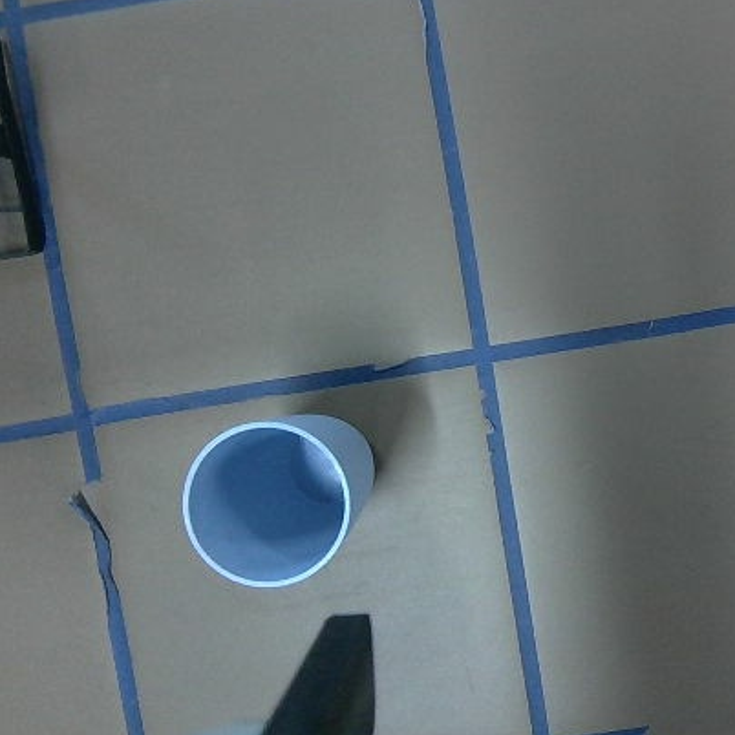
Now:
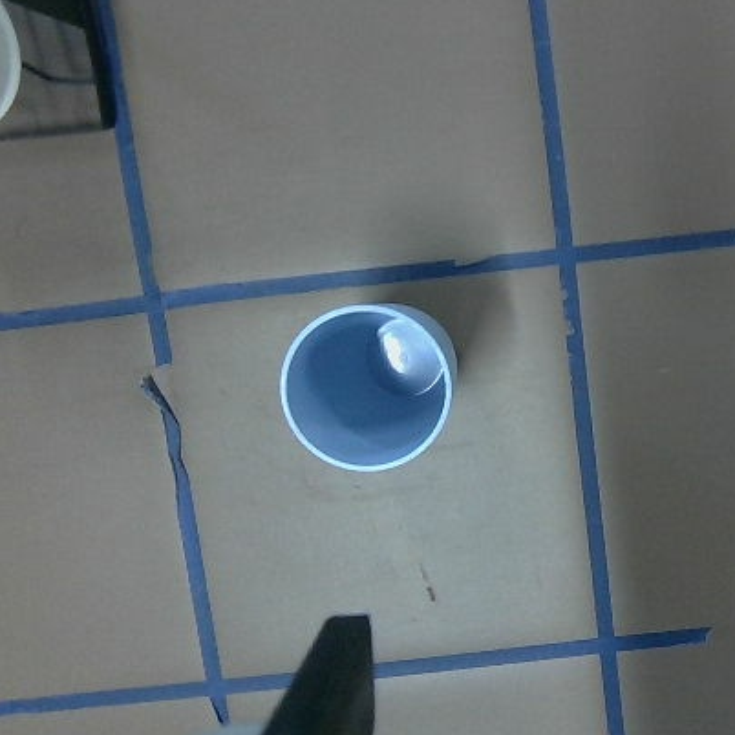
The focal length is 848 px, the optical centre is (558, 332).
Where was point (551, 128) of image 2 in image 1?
[462, 233]
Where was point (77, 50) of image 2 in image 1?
[7, 180]
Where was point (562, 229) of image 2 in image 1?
[477, 329]
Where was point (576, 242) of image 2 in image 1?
[493, 341]
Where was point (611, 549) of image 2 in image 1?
[543, 649]
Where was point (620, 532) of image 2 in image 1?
[551, 632]
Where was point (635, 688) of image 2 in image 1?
out of view
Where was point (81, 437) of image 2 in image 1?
[11, 556]
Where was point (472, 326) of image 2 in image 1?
[393, 430]
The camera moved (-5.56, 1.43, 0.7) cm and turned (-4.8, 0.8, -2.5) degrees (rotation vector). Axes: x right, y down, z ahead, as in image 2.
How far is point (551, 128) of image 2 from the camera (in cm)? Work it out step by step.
Same point in image 1: (462, 233)
Lens distortion: small
Corrected for the turn = (462, 233) rotated by (4.8, -0.8, 2.5) degrees = (455, 155)
Shift in x = 455 - 551 = -96 px
Pixels from centre = 455 - 558 = -103 px
Depth = (focal length * move right - pixels from centre * move ahead) / shift = (848 * (-5.56) - (-103) * 0.7) / (-96) = (-4714.88 - (-72.1)) / (-96) = -4642.78 / (-96) = 48.4 cm
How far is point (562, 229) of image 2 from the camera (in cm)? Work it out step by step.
Same point in image 1: (477, 329)
Lens distortion: small
Corrected for the turn = (477, 329) rotated by (4.8, -0.8, 2.5) degrees = (466, 254)
Shift in x = 466 - 562 = -96 px
Pixels from centre = 466 - 558 = -92 px
Depth = (focal length * move right - pixels from centre * move ahead) / shift = (848 * (-5.56) - (-92) * 0.7) / (-96) = (-4714.88 - (-64.4)) / (-96) = -4650.48 / (-96) = 48.4 cm
